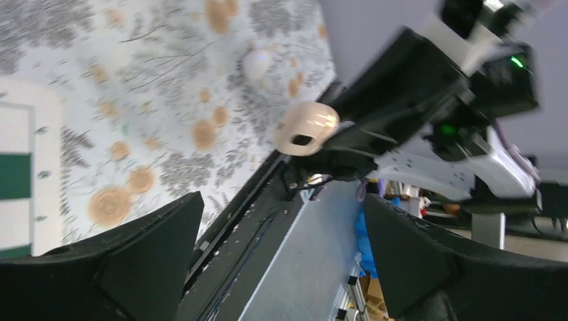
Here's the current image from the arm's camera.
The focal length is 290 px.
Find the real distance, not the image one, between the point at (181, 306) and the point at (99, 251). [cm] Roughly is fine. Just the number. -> 34
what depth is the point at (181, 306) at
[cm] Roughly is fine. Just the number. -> 36
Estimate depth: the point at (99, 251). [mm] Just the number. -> 72
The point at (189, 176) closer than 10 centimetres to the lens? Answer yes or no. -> no
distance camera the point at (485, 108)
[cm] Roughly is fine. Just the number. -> 29
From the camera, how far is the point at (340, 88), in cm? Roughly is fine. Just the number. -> 81
